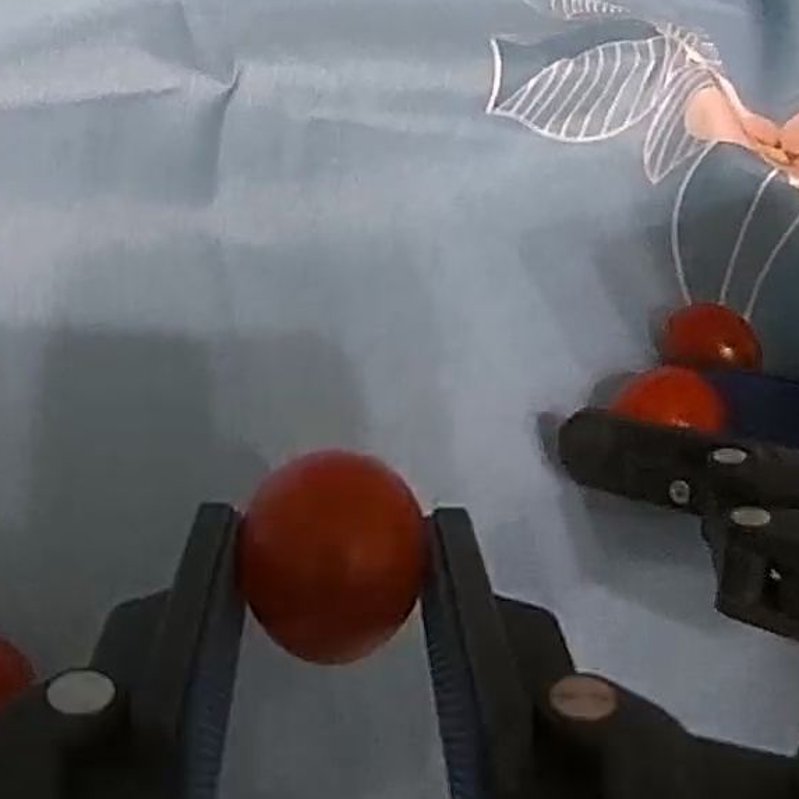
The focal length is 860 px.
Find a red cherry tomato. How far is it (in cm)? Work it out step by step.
Position in the image: (336, 530)
Edge pixels: (320, 662), (341, 452)
Apparent size = √((341 - 320)² + (662 - 452)²) = 211 px
Physical size ≈ 2.8 cm
Depth = focal length × physical size / apparent size = 860 × 2.8 / 211 = 11.4 cm
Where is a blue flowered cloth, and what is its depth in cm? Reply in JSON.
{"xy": [18, 84], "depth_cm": 19.0}
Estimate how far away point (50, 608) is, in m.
0.152
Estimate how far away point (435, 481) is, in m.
0.192
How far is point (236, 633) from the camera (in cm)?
10.0
